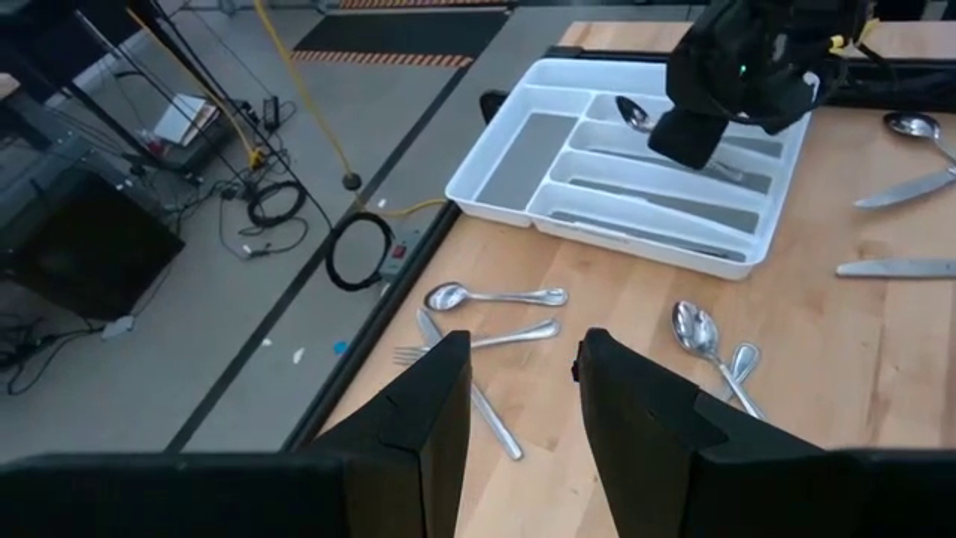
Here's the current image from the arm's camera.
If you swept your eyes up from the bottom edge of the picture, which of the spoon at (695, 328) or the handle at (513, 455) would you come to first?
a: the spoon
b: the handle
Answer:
b
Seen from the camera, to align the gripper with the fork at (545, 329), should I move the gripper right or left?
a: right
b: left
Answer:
a
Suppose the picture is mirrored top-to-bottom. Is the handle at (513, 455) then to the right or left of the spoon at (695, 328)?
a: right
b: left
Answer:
b
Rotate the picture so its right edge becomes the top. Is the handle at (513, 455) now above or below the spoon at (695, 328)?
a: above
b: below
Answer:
b
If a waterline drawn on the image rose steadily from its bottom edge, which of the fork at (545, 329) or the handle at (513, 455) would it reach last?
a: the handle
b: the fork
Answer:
b
